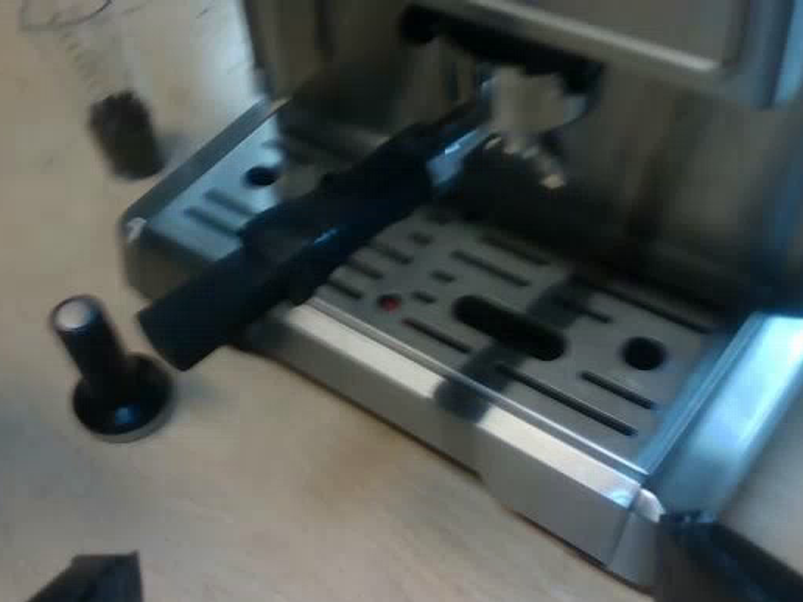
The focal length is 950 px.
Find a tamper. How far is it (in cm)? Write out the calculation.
Location: (103, 374)
Edges: (49, 321), (153, 426)
Span in the image = sqrt((153 - 49)^2 + (426 - 321)^2) = 148 px
True span ≈ 7.2 cm
Distance from the camera = focal length * true span / span in the image = 950 * 7.2 / 148 = 46.2 cm
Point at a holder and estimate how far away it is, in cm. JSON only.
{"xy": [528, 109], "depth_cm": 34.2}
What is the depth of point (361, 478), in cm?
44.7
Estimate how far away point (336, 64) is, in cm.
48.8
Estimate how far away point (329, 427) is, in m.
0.47
